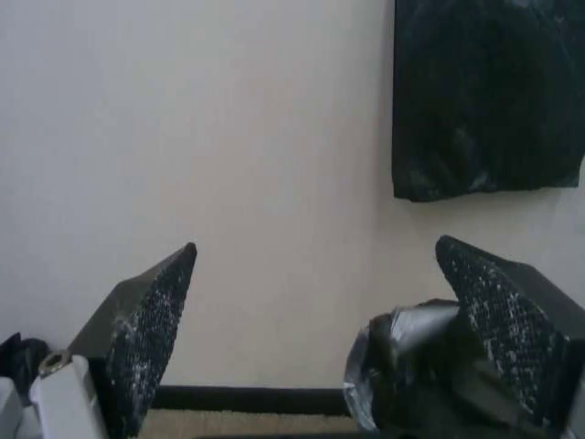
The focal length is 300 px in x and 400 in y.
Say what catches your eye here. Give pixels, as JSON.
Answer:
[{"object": "bag", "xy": [414, 359]}]

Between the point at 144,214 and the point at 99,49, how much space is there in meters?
0.227

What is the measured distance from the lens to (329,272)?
1.917 feet

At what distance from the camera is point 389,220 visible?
1.759 ft

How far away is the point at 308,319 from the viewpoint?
2.060 ft

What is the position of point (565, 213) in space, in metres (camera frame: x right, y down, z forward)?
(0.458, -0.011, 0.497)

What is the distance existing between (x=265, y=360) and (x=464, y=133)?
1.703 ft

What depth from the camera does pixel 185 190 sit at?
0.553 metres

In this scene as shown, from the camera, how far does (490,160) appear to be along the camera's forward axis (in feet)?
1.429

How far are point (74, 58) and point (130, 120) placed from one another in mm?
110

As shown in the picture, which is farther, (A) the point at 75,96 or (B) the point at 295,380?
(B) the point at 295,380

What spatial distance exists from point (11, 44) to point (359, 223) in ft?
2.077

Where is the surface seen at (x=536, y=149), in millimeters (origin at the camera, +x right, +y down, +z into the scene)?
(350, -79, 425)

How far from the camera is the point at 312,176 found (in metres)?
0.520

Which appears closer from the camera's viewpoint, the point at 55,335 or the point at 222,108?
the point at 222,108

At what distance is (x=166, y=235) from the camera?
591mm

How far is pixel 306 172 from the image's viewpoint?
0.520 metres
